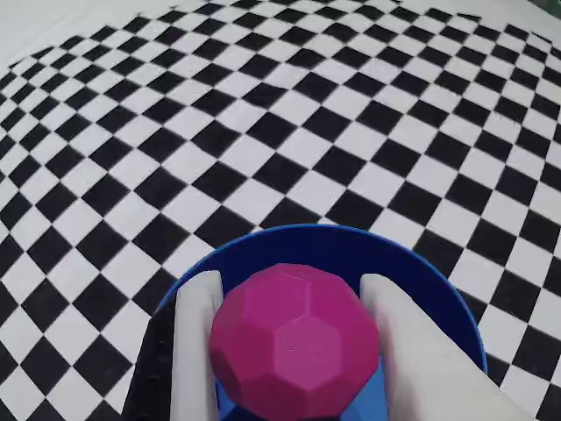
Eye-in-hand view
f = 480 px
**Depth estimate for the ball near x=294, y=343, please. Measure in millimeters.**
78 millimeters

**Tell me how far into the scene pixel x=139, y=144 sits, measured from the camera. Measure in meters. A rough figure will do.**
0.23 meters

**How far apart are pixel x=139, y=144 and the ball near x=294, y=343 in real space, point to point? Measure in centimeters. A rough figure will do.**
19 centimeters

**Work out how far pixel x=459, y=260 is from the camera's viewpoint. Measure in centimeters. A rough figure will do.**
19 centimeters

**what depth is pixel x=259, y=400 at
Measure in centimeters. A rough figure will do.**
8 centimeters

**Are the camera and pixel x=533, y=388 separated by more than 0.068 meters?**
yep

